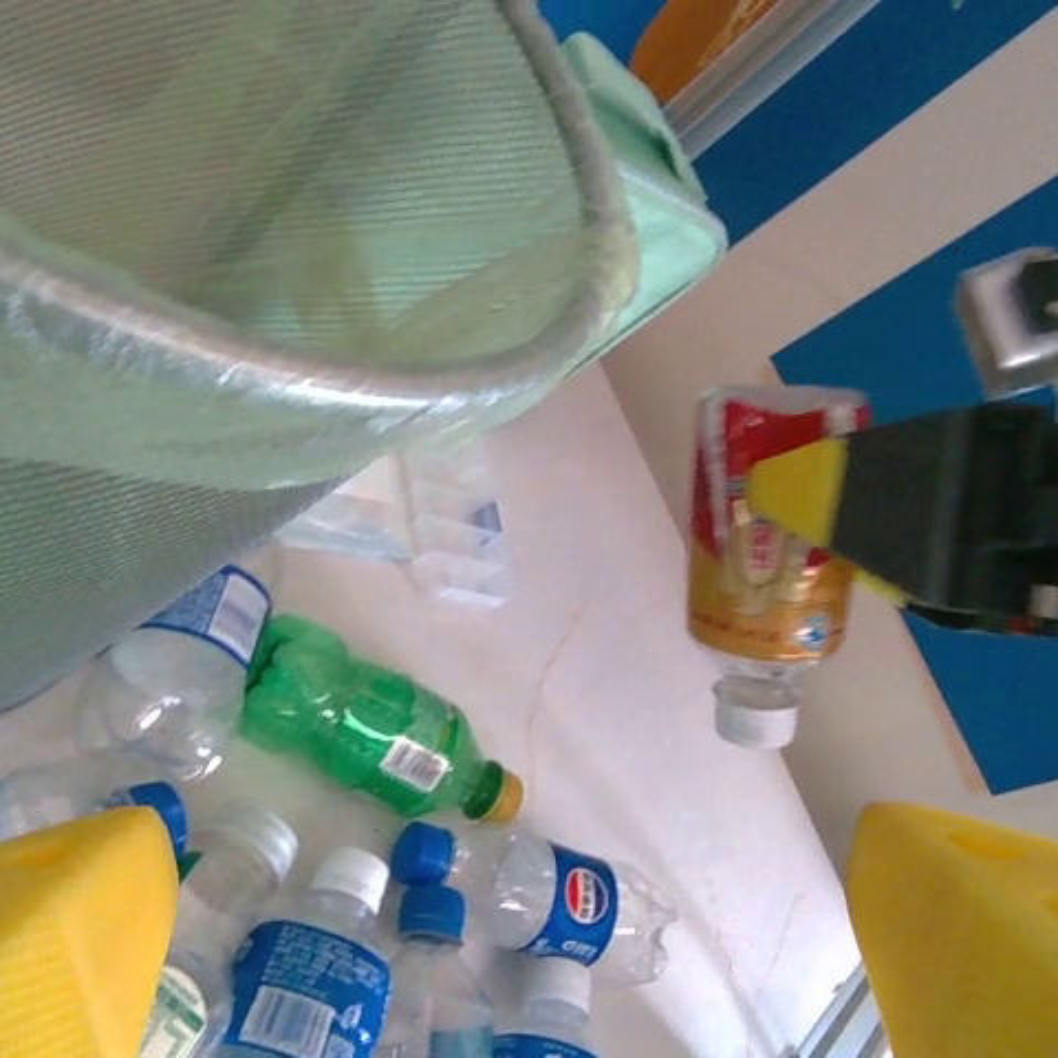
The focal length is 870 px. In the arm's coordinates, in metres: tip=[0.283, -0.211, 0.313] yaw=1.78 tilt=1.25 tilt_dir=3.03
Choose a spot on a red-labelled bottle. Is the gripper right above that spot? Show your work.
Red-labelled bottle: pixel (772, 552)
Going straight down, the gripper lands: left of the image
Gap right in the image ≈ 0.166 m
Gap up in the image ≈ 0.148 m
Image right, in the arm's axes = (cos(yaw), sin(yaw)) = (cos(1.78), sin(1.78)) = (-0.208, 0.978)
Image up, in the arm's axes = (-sin(yaw), cos(yaw)) = (-0.978, -0.208)
Move = gap right · image right + gap up · image up = 0.166 · (-0.208, 0.978) + 0.148 · (-0.978, -0.208) = (-0.179, 0.132) m
New position = tip + move = (0.283, -0.211) + (-0.179, 0.132) = (0.104, -0.079) m
Length of the move = √((-0.179)² + 0.132²) = 0.222 m
Lined up (within 0.02 m)? 0.222 ≥ 0.02, so no
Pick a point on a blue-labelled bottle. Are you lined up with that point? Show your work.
Blue-labelled bottle: pixel (558, 900)
Going straight down, the gripper lands: left of the image
Gap right in the image ≈ 0.256 m
Gap up in the image ≈ 0.091 m
Image right, in the arm's axes = (cos(yaw), sin(yaw)) = (cos(1.78), sin(1.78)) = (-0.208, 0.978)
Image up, in the arm's axes = (-sin(yaw), cos(yaw)) = (-0.978, -0.208)
Move = gap right · image right + gap up · image up = 0.256 · (-0.208, 0.978) + 0.091 · (-0.978, -0.208) = (-0.142, 0.231) m
New position = tip + move = (0.283, -0.211) + (-0.142, 0.231) = (0.141, 0.020) m
Length of the move = √((-0.142)² + 0.231²) = 0.271 m
Lined up (within 0.02 m)? 0.271 ≥ 0.02, so no
